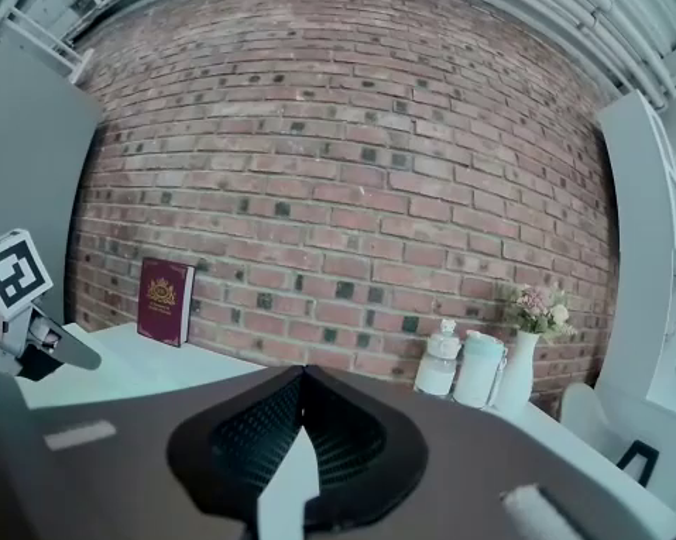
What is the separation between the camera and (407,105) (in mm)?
508

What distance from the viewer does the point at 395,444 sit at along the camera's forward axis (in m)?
0.050

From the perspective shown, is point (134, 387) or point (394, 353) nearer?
point (134, 387)

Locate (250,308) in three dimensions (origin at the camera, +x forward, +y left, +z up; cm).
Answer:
(50.2, 21.8, -9.8)

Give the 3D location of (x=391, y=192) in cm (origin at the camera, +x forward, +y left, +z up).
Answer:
(51.5, -13.7, 19.3)

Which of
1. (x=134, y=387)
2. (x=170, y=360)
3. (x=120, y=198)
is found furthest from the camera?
(x=120, y=198)

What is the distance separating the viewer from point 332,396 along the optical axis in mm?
82

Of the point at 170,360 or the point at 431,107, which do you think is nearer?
the point at 170,360

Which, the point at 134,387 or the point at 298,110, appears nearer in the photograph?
the point at 134,387

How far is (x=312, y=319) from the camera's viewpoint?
51.1 centimetres

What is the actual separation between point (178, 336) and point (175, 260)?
210 mm

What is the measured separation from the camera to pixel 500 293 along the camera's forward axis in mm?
536

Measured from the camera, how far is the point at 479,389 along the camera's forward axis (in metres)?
0.394

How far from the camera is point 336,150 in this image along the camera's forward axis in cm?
50.3

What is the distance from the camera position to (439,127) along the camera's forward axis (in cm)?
51.5

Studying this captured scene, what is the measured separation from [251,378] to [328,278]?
0.427 metres

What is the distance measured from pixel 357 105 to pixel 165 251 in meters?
0.683

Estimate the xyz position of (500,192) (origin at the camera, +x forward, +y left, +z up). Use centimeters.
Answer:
(53.0, -47.4, 21.5)

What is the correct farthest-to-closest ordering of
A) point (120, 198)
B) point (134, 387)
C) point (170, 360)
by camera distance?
point (120, 198) > point (170, 360) > point (134, 387)

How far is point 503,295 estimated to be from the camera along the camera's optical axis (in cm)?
53.7

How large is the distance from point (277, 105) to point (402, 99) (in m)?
0.360

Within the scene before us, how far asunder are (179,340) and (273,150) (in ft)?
1.840

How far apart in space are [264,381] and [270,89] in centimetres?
72.2
